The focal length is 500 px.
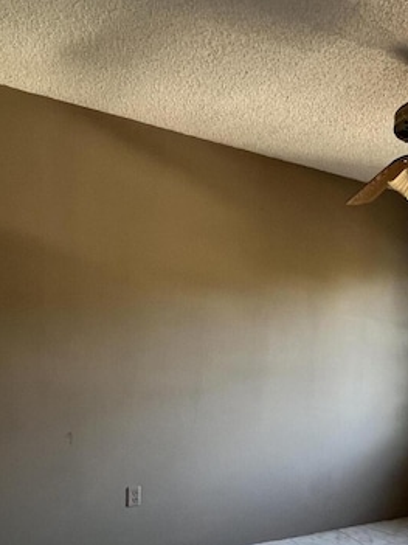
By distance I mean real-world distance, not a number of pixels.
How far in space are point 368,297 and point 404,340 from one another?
1.57 feet

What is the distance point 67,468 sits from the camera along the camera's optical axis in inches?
104

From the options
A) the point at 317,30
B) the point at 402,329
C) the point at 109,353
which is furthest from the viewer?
the point at 402,329

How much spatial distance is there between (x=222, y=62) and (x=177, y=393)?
165 centimetres

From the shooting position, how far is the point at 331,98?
244cm

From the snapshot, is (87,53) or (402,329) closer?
(87,53)

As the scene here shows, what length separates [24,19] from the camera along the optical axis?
2.20 m

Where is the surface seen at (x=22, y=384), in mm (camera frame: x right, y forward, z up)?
(-875, 2627, -597)

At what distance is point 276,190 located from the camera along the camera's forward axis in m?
3.31

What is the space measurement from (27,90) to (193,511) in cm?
233

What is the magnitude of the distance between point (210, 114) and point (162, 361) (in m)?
1.30

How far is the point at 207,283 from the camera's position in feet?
10.0

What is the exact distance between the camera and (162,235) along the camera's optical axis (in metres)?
2.99

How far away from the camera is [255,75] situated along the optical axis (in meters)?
2.34

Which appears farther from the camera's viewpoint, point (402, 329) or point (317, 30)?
point (402, 329)

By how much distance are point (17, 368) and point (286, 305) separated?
158cm

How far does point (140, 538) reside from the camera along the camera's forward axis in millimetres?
2712

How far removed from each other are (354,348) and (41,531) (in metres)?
2.25

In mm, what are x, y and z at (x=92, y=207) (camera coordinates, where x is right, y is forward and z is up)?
(-529, 2868, 268)

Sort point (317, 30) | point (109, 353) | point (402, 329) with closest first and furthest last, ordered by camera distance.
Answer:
point (317, 30), point (109, 353), point (402, 329)

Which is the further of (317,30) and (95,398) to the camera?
(95,398)

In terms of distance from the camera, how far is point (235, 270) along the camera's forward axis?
3.13 meters

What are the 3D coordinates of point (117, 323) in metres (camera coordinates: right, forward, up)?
(-0.44, 2.84, -0.32)
